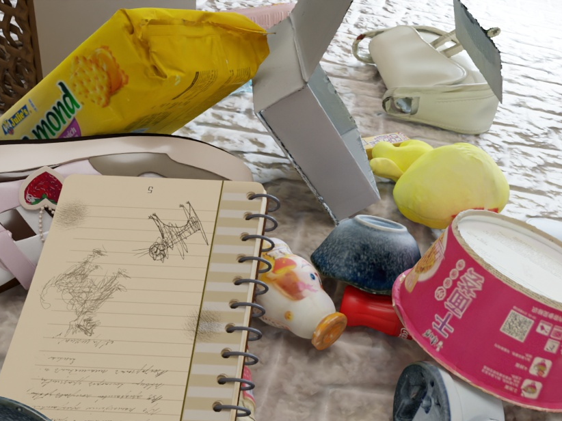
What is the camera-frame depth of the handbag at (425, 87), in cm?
93.4
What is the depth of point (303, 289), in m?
0.501
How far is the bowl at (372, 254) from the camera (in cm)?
57.8
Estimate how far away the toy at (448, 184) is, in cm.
71.3
